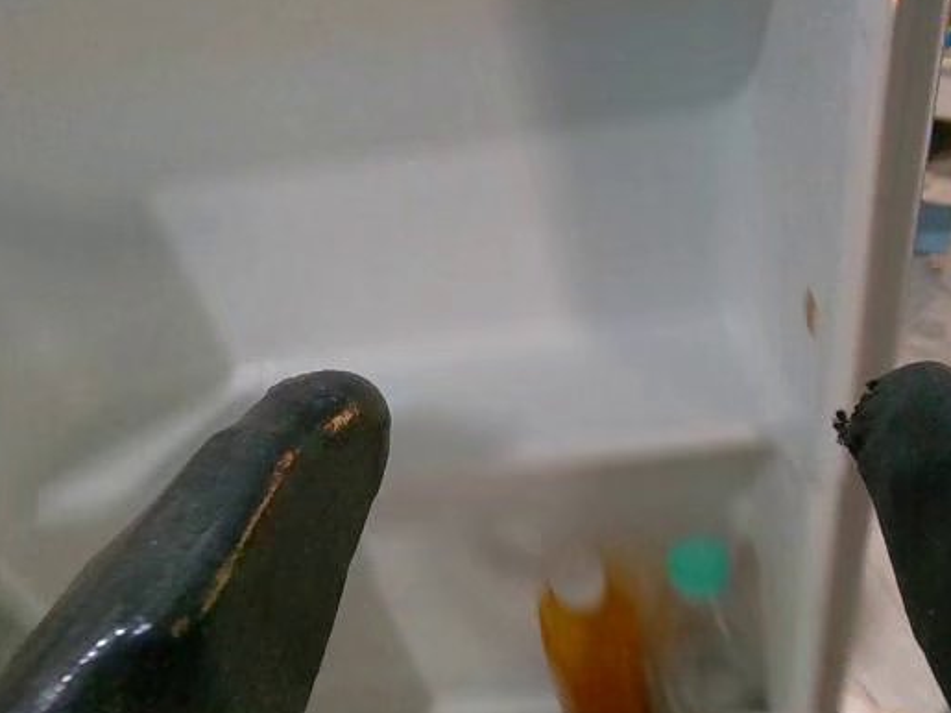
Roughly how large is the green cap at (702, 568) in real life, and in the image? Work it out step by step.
Actual size ≈ 2.8 cm
Endpoints: (669, 568), (730, 568)
Size in the image = 730 − 669 = 61 px
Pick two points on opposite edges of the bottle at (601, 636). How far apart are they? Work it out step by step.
Actual size ≈ 5.3 cm
Endpoints: (544, 644), (641, 632)
Size in the image = √((641 − 544)² + (644 − 632)²) = 98 px
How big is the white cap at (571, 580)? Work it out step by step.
Actual size ≈ 2.9 cm
Endpoints: (547, 580), (604, 580)
Size in the image = 604 − 547 = 57 px
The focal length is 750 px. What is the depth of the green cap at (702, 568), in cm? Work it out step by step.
Distance from the camera = focal length × actual size / size in the image = 750 × 2.8 / 61 = 34.4 cm
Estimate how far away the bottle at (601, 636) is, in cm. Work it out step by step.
Distance from the camera = focal length × actual size / size in the image = 750 × 5.3 / 98 = 40.6 cm
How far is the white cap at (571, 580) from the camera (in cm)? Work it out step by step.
Distance from the camera = focal length × actual size / size in the image = 750 × 2.9 / 57 = 38.2 cm
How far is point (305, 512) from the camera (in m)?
0.074
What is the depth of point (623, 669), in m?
0.392
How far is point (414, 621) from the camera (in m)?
0.421
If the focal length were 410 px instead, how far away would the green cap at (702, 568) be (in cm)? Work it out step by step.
Distance from the camera = focal length × actual size / size in the image = 410 × 2.8 / 61 = 18.8 cm
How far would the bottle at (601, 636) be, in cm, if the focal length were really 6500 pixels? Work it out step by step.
Distance from the camera = focal length × actual size / size in the image = 6500 × 5.3 / 98 = 351.5 cm
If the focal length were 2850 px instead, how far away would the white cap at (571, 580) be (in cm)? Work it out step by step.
Distance from the camera = focal length × actual size / size in the image = 2850 × 2.9 / 57 = 145.0 cm
